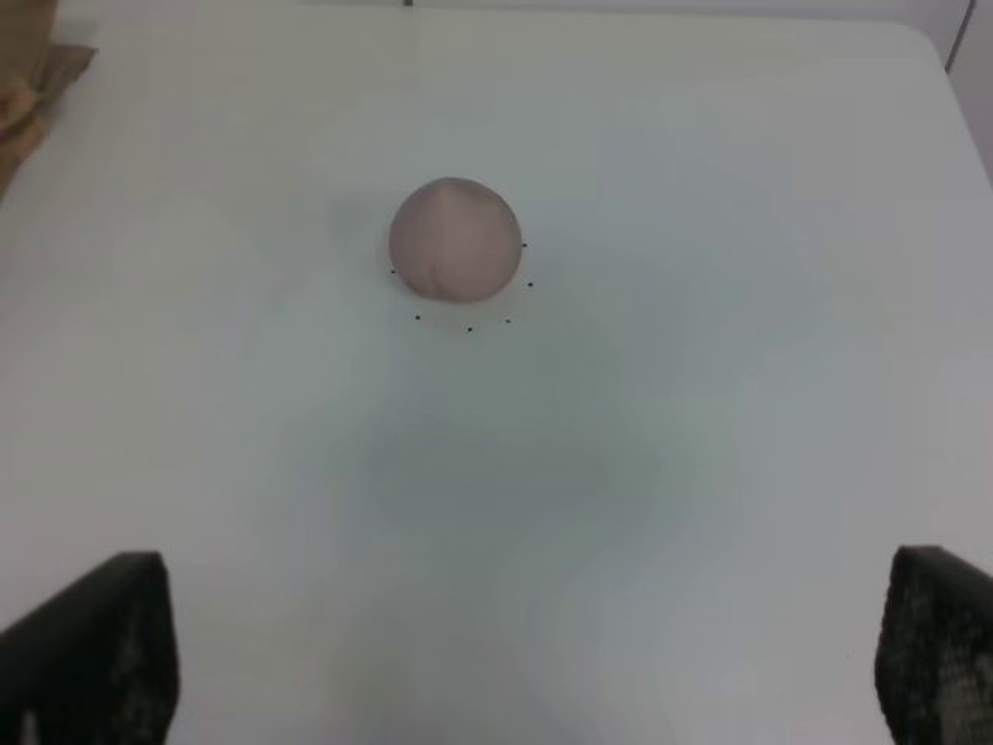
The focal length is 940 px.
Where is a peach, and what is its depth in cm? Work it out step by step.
Position in the image: (452, 236)
Edges: (389, 231), (520, 248)
Span in the image = √((520 − 389)² + (248 − 231)²) = 132 px
Physical span ≈ 6.8 cm
Distance from the camera = focal length × physical span / span in the image = 940 × 6.8 / 132 = 48.4 cm
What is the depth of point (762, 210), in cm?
56.2
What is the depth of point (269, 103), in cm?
60.9
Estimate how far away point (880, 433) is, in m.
0.46
